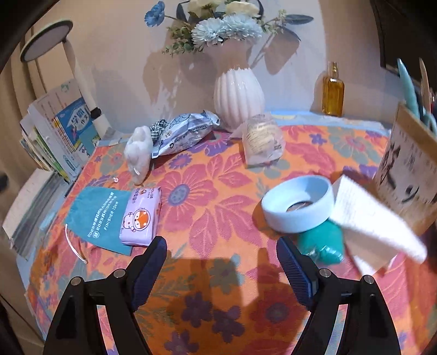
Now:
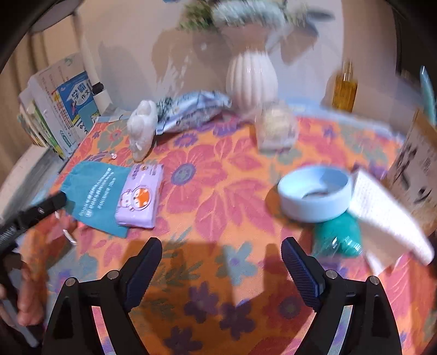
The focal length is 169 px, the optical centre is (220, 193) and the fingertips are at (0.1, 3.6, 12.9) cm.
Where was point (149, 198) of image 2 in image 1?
[148, 219]
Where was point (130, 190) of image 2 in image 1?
[131, 213]
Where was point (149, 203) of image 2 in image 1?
[148, 224]
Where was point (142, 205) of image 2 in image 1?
[143, 226]
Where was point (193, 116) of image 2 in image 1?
[185, 137]
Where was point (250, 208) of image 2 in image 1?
[238, 223]
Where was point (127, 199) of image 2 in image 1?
[129, 221]
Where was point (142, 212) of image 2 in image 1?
[142, 232]
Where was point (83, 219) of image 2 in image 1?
[92, 240]
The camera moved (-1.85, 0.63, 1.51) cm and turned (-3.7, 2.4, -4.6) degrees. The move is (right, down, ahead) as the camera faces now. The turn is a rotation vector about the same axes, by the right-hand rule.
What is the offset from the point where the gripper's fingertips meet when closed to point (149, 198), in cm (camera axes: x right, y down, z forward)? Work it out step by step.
In image 1: (148, 219)
Lens distortion: too large to triangulate
Depth ≈ 15.5 cm
Right of the camera ≈ -7.0 cm
Down from the camera ≈ 0.4 cm
From the fingertips = (right, down, depth) - fingertips = (-7.0, 0.4, 15.5) - (0.1, 3.6, 12.9) = (-7.1, -3.2, 2.6) cm
Would closing now pinch that exact spot? no
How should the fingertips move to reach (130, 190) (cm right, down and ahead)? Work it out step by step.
In image 1: (131, 213)
Lens distortion: too large to triangulate
Depth ≈ 15.7 cm
Right of the camera ≈ -9.3 cm
Down from the camera ≈ -0.3 cm
From the fingertips = (right, down, depth) - fingertips = (-9.3, -0.3, 15.7) - (0.1, 3.6, 12.9) = (-9.4, -3.9, 2.8) cm
Would closing now pinch that exact spot? no
